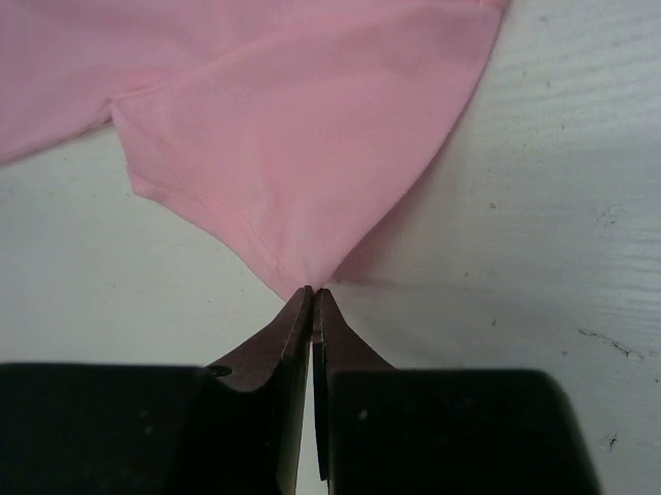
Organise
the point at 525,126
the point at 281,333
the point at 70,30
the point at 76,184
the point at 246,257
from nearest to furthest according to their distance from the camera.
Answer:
the point at 281,333
the point at 525,126
the point at 246,257
the point at 70,30
the point at 76,184

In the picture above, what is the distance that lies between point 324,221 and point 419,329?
60 mm

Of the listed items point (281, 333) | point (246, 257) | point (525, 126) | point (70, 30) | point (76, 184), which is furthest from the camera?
point (76, 184)

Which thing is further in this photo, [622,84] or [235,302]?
[235,302]

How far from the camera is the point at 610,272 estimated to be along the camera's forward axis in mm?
126

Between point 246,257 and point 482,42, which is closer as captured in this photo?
point 482,42

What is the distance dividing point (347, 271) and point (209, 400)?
14.7 centimetres

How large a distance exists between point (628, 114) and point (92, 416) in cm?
14.4

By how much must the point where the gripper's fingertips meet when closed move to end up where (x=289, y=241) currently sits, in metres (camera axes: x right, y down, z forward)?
(-0.012, -0.022, 0.036)

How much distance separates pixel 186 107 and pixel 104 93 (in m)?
0.072

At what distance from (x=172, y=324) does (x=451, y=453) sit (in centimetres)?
25.3

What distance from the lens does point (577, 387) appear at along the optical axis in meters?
0.139

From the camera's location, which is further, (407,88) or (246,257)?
(246,257)

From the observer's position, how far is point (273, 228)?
190 mm

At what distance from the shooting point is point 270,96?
17.5 cm

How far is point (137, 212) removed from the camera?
0.819 feet

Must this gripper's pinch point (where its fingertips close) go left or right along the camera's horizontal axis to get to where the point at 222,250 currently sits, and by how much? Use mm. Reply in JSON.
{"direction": "left", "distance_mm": 52}

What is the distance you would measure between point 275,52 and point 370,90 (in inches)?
1.84

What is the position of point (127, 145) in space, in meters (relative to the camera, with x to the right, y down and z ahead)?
(-0.113, -0.060, 0.223)

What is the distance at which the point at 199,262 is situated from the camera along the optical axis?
0.229m

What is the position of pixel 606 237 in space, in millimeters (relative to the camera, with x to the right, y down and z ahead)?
(86, -5, 125)

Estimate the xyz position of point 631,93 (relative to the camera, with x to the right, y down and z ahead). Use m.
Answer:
(0.086, -0.046, 0.114)

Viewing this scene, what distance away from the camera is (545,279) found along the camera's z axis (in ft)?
0.449

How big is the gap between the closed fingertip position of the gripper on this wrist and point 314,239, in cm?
3.6

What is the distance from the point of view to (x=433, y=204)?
0.152 meters

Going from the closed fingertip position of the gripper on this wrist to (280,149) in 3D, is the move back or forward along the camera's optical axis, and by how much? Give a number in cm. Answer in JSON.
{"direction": "forward", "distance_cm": 2.9}

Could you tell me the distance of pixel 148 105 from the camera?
21.1 cm
